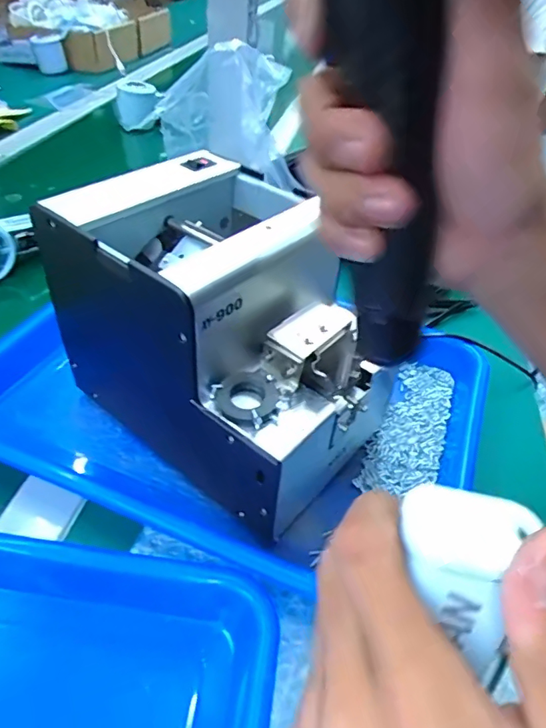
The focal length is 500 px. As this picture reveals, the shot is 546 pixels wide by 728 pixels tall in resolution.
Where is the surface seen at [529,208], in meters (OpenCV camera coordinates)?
(0.087, -0.053, 0.171)

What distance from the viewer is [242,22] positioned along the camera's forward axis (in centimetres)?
47.1

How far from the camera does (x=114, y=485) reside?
30.1 cm

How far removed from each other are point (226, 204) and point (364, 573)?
0.252m

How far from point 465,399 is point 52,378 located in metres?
0.302

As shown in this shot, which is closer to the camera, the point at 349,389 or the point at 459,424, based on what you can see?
the point at 349,389

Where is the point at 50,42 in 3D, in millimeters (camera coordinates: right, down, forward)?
(-452, -653, 1024)

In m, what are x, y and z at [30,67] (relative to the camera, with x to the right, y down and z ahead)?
(-0.504, -0.616, 1.047)

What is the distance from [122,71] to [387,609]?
3.896ft

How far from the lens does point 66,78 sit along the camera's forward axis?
0.990 metres

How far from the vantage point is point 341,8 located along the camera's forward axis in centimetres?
15.7

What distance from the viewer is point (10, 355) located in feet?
1.173

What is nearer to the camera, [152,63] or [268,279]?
[268,279]

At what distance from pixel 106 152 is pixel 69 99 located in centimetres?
17.6

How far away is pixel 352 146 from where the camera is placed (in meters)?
0.163

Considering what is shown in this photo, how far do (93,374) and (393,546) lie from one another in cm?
24.6

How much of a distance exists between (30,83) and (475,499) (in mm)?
1228

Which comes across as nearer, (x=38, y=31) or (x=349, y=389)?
(x=349, y=389)

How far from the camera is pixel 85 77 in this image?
953 mm

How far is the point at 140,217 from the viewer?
0.902ft

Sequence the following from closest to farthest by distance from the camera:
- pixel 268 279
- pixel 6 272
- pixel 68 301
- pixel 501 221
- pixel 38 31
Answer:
pixel 501 221 < pixel 268 279 < pixel 68 301 < pixel 6 272 < pixel 38 31

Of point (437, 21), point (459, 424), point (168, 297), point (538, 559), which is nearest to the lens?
point (538, 559)

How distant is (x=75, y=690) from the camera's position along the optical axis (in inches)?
9.58
